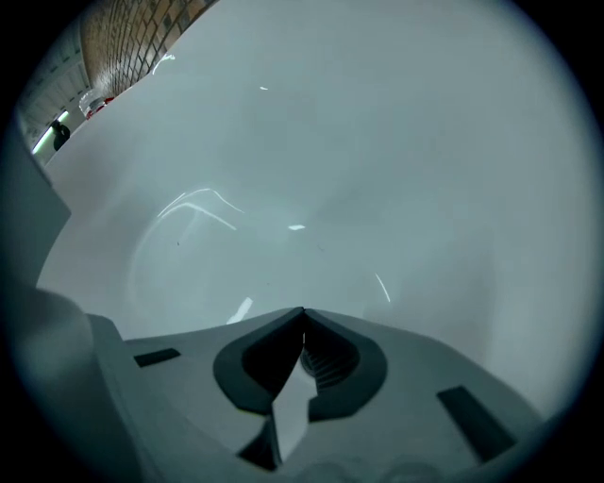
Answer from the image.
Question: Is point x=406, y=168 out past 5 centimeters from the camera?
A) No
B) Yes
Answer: B

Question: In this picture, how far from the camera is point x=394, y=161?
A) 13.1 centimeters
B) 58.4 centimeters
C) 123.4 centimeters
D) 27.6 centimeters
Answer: A

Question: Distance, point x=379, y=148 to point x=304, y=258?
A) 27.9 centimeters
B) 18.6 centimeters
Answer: B

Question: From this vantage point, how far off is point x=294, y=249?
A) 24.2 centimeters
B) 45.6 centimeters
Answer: A

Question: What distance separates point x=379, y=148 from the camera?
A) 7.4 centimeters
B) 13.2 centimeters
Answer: B

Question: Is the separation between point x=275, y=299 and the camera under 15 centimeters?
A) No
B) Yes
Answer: A

